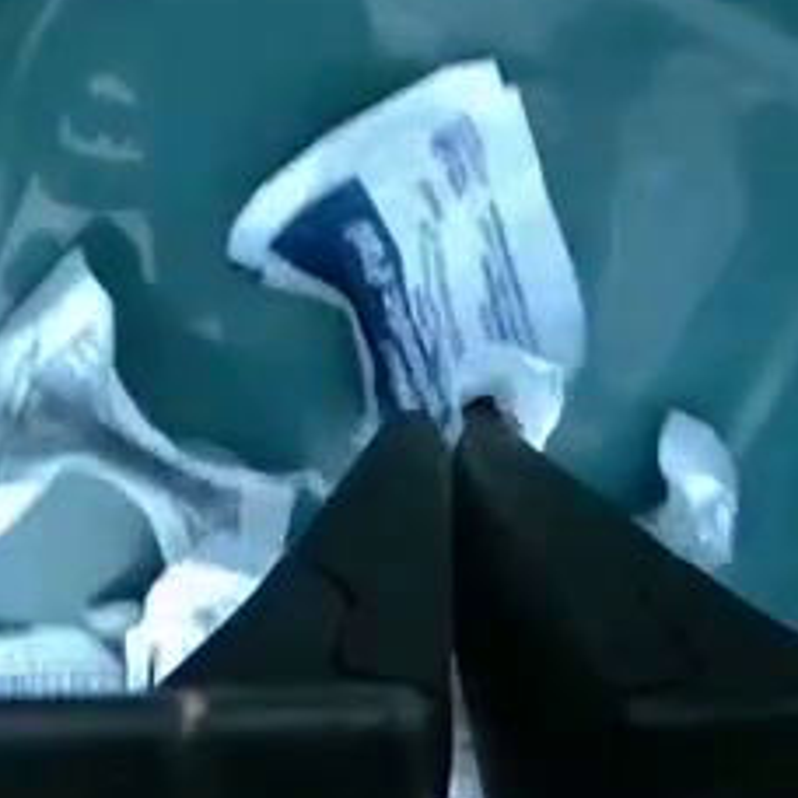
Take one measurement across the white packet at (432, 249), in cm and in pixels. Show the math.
Real size: about 4.7 cm
Opposite edges: (336, 129), (559, 408)
Apparent size = sqrt((559 - 336)^2 + (408 - 129)^2) = 357 px
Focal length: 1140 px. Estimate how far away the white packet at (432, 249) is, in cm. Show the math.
Depth = focal length * real size / apparent size = 1140 * 4.7 / 357 = 15.0 cm
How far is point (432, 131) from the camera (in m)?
0.138
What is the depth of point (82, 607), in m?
0.152
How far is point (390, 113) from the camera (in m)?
0.137
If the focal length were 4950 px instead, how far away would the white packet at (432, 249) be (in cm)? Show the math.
Depth = focal length * real size / apparent size = 4950 * 4.7 / 357 = 65.2 cm
